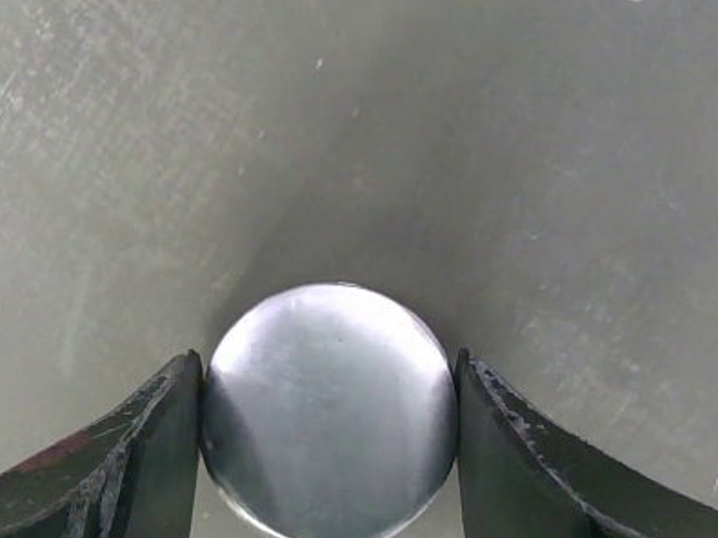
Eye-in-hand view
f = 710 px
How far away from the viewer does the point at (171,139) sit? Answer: Roughly 15.1 centimetres from the viewpoint.
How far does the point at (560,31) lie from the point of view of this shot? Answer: Somewhere near 14.4 centimetres.
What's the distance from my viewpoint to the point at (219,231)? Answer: About 15.5 centimetres from the camera.
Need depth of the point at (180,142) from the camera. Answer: 15.2 centimetres.
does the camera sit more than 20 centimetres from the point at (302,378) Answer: no
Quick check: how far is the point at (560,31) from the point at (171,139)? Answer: My estimate is 8.3 centimetres.
